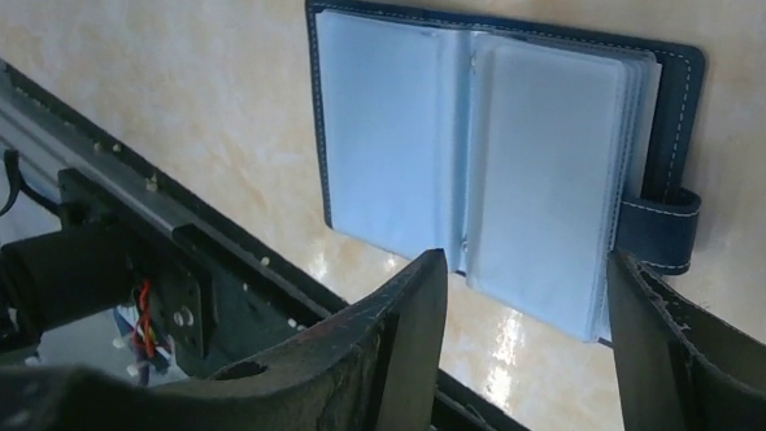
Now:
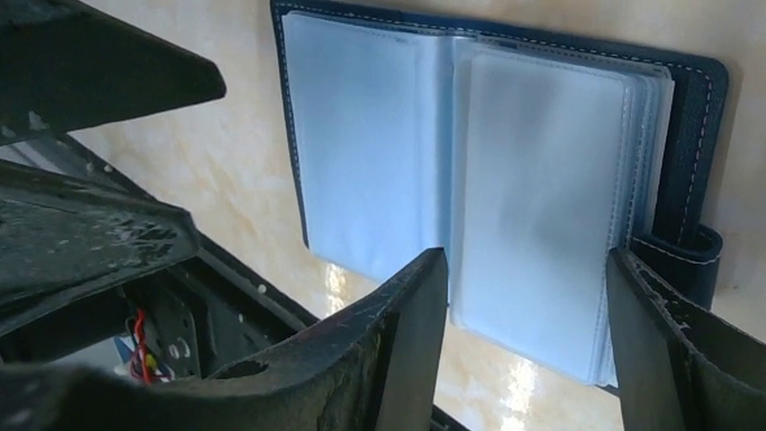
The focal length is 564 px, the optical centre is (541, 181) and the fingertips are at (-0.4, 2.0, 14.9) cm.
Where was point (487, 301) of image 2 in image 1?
[499, 263]
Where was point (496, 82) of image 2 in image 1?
[516, 69]
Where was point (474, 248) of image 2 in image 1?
[490, 212]
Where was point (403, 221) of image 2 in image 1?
[421, 198]
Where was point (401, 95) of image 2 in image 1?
[424, 83]
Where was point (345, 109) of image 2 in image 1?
[373, 98]
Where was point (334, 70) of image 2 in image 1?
[364, 62]
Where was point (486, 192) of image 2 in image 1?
[500, 166]
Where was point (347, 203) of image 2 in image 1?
[370, 181]
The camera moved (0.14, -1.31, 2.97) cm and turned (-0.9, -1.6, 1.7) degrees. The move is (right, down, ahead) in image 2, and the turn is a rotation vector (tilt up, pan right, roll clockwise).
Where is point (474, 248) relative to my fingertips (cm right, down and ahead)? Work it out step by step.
Same point in image 1: (490, 212)
Lens distortion: small
Corrected for the turn = (490, 212) rotated by (0.9, 1.6, -1.7) degrees = (507, 204)
Parallax in y = 204 - 248 = -44 px
Pixels from centre = 204 - 181 = 23 px
Depth = (focal length * move down - pixels from centre * move ahead) / parallax = (564 * (-1.31) - 23 * 2.97) / (-44) = (-738.84 - 68.31) / (-44) = -807.15 / (-44) = 18.3 cm
Right of the camera = (x - centre x) * depth / focal length = (474 - 541) * 18.3 / 564 = -2.2 cm
Down from the camera = (y - centre y) * depth / focal length = (248 - 181) * 18.3 / 564 = 2.2 cm
Offset = (right, down, depth) - fingertips = (-2.2, 2.2, 18.3) - (-0.4, 2.0, 14.9) = (-1.8, 0.2, 3.4) cm
Between the fingers? no
